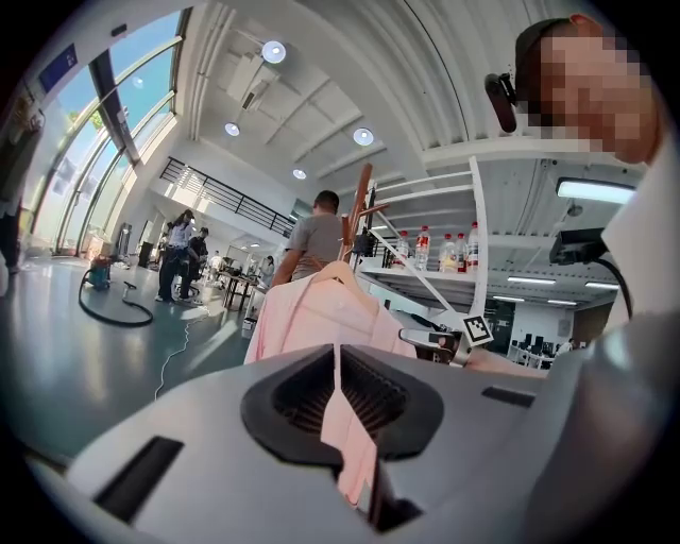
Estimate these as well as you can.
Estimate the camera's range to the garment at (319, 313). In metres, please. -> 0.41 metres.
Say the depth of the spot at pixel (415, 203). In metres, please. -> 0.85 metres.
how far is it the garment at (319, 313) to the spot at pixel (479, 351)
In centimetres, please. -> 36 centimetres.
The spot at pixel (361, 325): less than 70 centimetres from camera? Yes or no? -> Yes.
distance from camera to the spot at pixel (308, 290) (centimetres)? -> 44 centimetres.
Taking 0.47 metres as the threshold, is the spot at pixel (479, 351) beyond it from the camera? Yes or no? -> No.
